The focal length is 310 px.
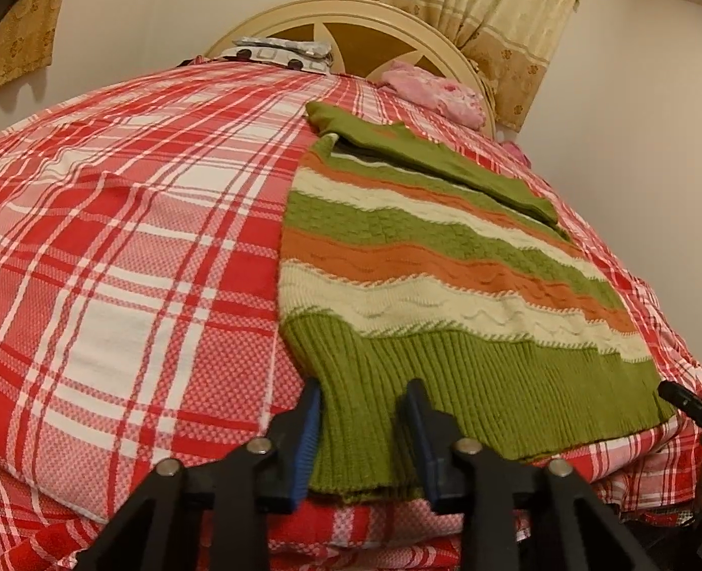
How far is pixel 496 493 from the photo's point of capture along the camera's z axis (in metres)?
0.052

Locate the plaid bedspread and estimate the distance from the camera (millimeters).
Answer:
(118,267), 130 millimeters

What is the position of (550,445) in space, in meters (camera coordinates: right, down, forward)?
(0.105, 0.082, 0.121)

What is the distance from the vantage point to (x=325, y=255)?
17.7 centimetres

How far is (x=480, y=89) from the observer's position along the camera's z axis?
154.8cm

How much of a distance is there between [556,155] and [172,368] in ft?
8.574

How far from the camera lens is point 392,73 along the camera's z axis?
1362 millimetres

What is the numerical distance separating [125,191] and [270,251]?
12.4 centimetres

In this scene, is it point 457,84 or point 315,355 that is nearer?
point 315,355

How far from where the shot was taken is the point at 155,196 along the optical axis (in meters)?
0.172

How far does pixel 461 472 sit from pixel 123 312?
0.489 ft

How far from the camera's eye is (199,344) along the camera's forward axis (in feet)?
0.395

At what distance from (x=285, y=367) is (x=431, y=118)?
113.0 cm

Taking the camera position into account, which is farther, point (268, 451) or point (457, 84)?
point (457, 84)

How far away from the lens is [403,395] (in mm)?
123

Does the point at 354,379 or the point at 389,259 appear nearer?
the point at 354,379

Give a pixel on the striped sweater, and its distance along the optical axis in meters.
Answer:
[422,278], 0.179 meters

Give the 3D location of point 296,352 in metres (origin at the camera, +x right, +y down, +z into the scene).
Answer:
(-0.023, 0.028, 0.128)

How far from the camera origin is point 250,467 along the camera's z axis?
2.53 inches
